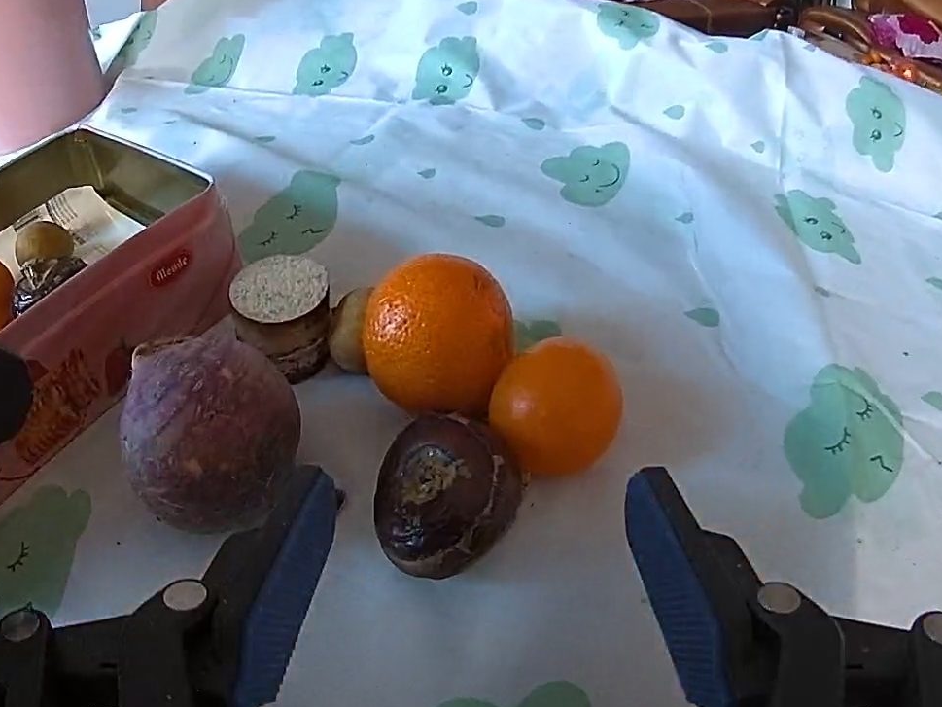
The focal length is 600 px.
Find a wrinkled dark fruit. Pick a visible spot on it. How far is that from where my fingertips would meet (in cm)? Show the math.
Where the fingertips would meet: at (482, 488), depth ≈ 12.9 cm
Wrinkled dark fruit: at (450, 485), depth ≈ 13.2 cm
Ahead = object depth − fingertip depth = 13.2 − 12.9 = 0.3 cm
Right of the fingertips ≈ -0.7 cm
Down from the fingertips ≈ 0.0 cm
Total distance = √(ahead² + right² + down²) = √(0.3² + (-0.7)² + 0.0²) = 0.8 cm
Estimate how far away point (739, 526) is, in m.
0.149
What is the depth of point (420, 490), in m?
0.135
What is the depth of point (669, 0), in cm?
240.0
